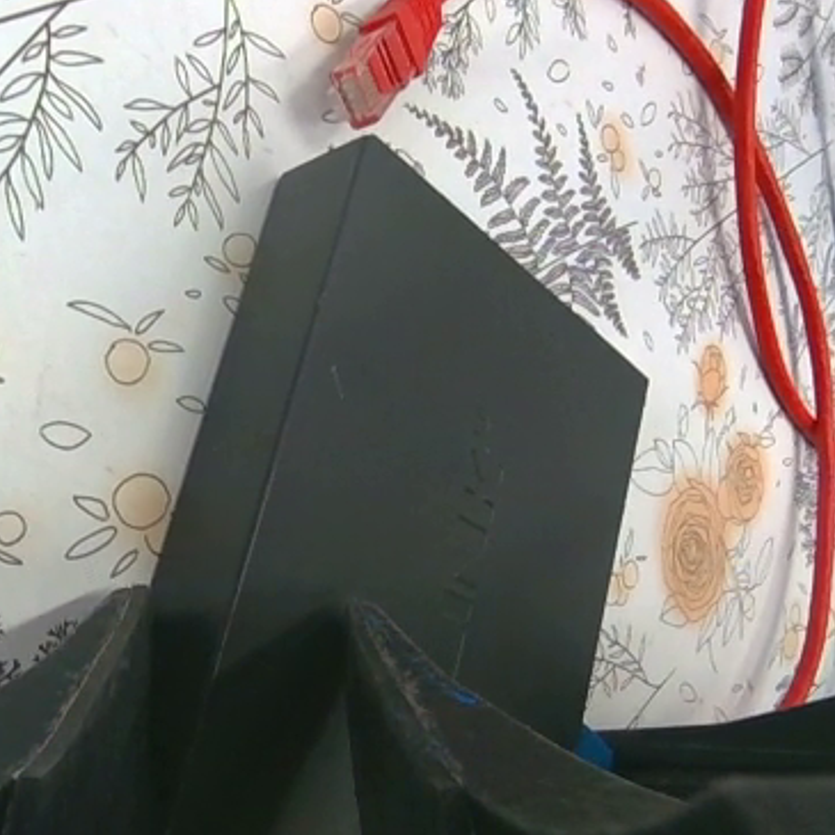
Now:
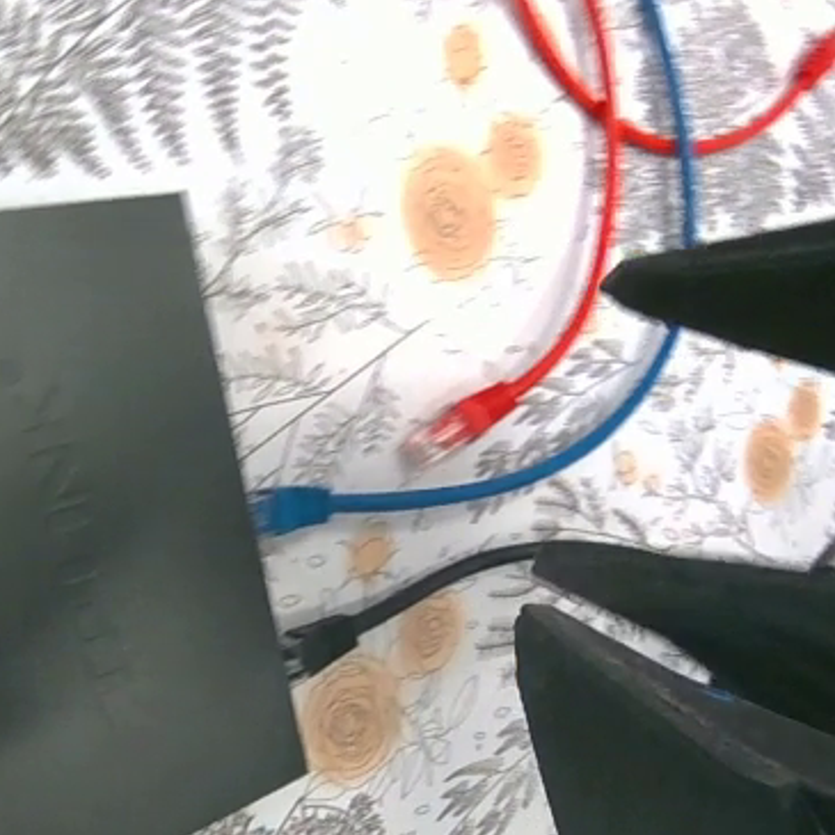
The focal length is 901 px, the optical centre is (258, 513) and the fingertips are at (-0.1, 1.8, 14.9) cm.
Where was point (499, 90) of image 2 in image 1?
[736, 409]
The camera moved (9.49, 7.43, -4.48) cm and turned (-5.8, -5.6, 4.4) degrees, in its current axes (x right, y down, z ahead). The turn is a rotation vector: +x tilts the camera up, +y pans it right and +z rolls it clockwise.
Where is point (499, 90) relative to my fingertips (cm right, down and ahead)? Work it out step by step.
Same point in image 1: (736, 409)
Lens distortion: small
Without the rotation = (736, 409) rotated by (5.8, 5.6, -4.4) degrees = (852, 263)
Shift in x = 852 - 499 = 353 px
Pixels from centre = 852 - 258 = 594 px
Depth = (focal length * move right - pixels from centre * move ahead) / shift = (901 * 9.49 - 594 * (-4.48)) / 353 = (8550.49 - (-2661.12)) / 353 = 11211.61 / 353 = 31.8 cm
Right of the camera ≈ 8.6 cm
Down from the camera ≈ -15.1 cm
From the fingertips = (right, down, depth) - fingertips = (8.6, -15.1, 31.8) - (-0.1, 1.8, 14.9) = (8.7, -16.9, 16.9) cm
If I closed now, would that point be between the fingertips? no
